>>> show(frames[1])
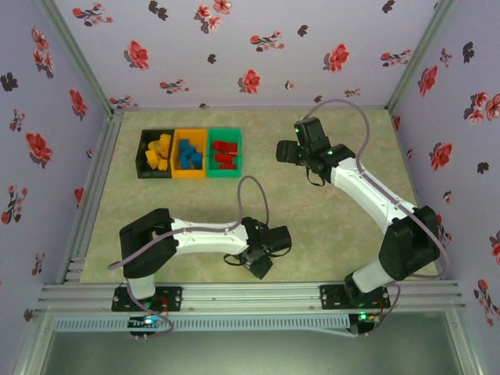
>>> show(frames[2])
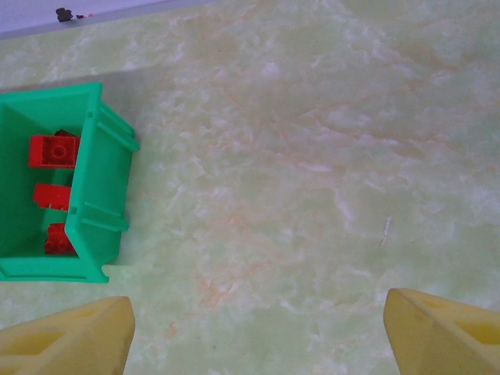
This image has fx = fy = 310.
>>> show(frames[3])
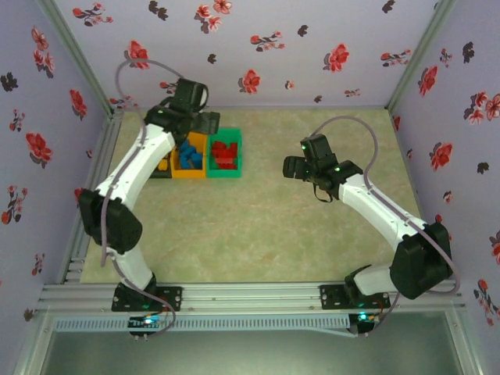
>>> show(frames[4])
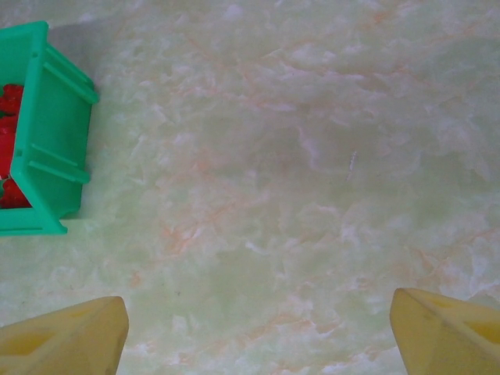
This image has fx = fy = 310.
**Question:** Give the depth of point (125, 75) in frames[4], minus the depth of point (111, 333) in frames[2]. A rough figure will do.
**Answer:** 25 cm

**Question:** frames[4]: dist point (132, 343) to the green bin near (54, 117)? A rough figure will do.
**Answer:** roughly 21 cm

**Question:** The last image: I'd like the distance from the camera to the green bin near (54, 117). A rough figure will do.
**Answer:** roughly 27 cm

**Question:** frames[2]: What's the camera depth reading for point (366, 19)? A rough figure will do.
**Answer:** roughly 33 cm

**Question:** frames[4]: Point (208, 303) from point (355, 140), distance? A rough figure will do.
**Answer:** roughly 19 cm

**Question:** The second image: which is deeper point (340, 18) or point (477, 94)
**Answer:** point (340, 18)

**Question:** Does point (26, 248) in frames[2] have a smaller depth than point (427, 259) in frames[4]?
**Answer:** no

